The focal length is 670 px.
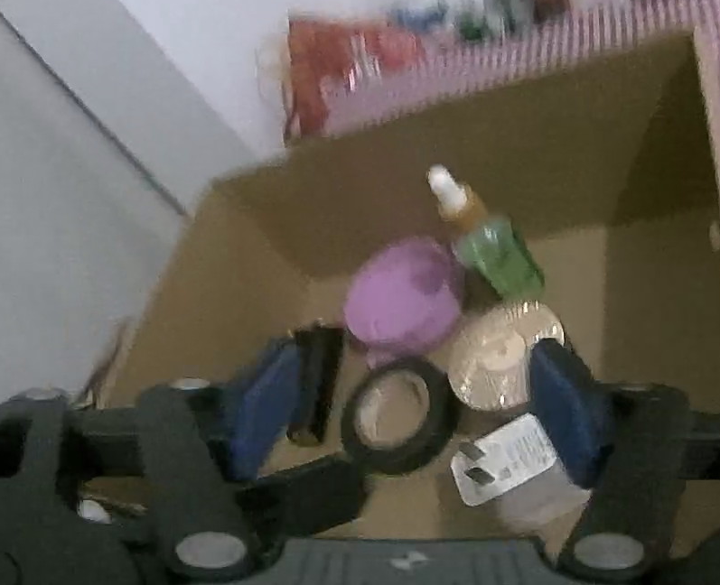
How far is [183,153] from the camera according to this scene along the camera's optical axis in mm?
1333

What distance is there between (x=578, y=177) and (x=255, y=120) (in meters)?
1.002

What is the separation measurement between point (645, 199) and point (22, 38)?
1.299m

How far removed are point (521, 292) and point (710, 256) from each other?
4.40 inches

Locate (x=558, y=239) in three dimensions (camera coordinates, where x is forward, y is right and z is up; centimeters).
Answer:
(41.0, 12.4, 3.2)

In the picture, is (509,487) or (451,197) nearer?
(509,487)

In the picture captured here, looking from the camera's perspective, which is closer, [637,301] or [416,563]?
[416,563]

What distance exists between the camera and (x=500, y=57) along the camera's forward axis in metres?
0.577

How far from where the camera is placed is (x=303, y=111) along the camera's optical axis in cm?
118.6

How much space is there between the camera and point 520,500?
0.298m

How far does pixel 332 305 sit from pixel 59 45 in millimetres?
1017

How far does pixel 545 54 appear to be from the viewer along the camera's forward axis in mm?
536

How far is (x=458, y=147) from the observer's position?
0.379 meters

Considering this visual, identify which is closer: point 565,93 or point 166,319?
point 565,93

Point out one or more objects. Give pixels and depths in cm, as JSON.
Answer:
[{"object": "black tape roll", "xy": [397, 420], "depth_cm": 38.9}, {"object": "black cylinder", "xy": [316, 384], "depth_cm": 44.1}]

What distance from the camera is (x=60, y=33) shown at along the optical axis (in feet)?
3.805

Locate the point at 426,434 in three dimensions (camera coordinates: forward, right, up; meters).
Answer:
(0.361, 0.035, -0.078)

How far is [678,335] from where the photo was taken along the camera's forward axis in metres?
0.320
